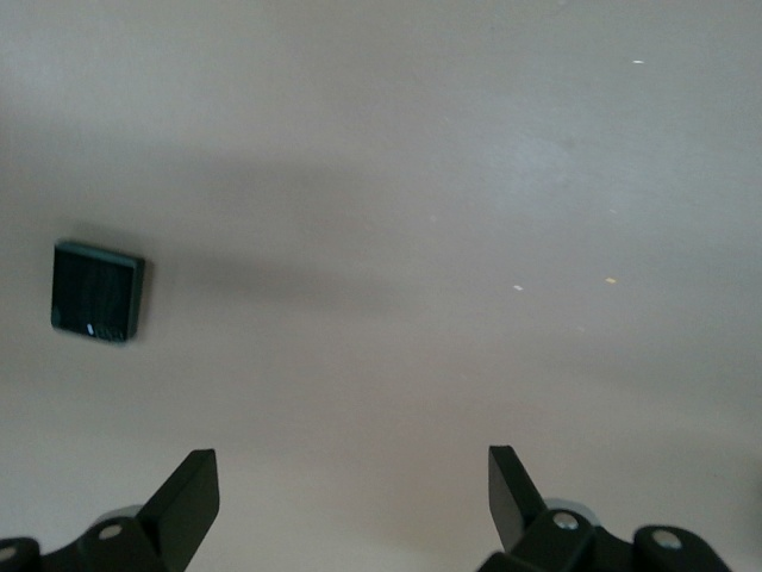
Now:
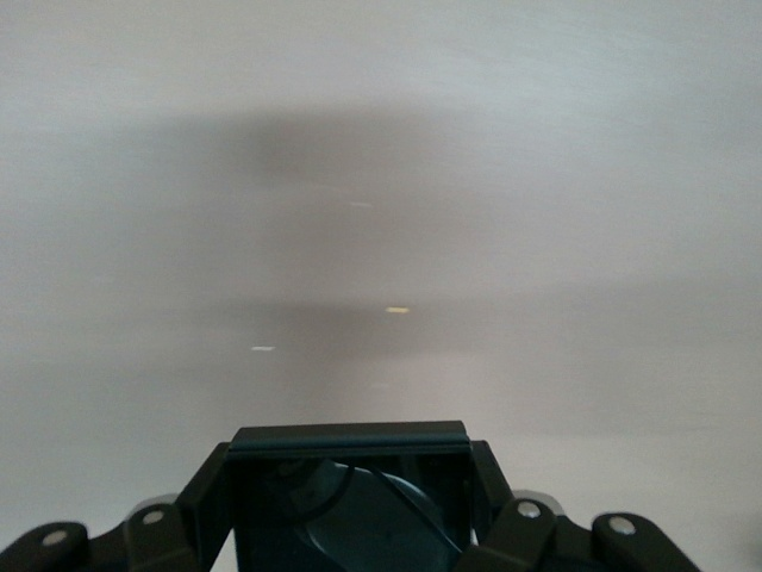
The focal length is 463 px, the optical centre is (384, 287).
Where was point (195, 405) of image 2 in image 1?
[453, 322]
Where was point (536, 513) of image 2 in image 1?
on the gripper
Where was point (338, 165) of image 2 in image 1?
[612, 185]
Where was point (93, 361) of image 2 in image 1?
[395, 275]
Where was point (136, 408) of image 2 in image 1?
[409, 315]
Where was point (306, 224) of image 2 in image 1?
[579, 216]
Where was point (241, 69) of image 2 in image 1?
[579, 117]
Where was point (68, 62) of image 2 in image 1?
[478, 85]
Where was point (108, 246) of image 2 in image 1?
[447, 200]
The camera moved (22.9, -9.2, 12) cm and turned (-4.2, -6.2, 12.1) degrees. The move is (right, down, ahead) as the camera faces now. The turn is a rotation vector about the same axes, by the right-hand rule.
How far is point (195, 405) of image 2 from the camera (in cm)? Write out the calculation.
In image 1: (453, 322)
Lens distortion: small
Corrected for the turn = (453, 322) rotated by (4.2, 6.2, -12.1) degrees = (507, 268)
Shift in x = 507 − 195 = 312 px
Pixels from centre = 507 − 384 = 123 px
Depth = (focal length × move right − pixels from centre × move ahead) ÷ shift = (463 × 22.9 − 123 × 12) ÷ 312 = (10602.7 − 1476) ÷ 312 = 9126.7 ÷ 312 = 29.3 cm
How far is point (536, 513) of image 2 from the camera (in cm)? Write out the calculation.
In image 1: it moves with the camera, so can't triangulate
Depth ≈ 10.6 cm
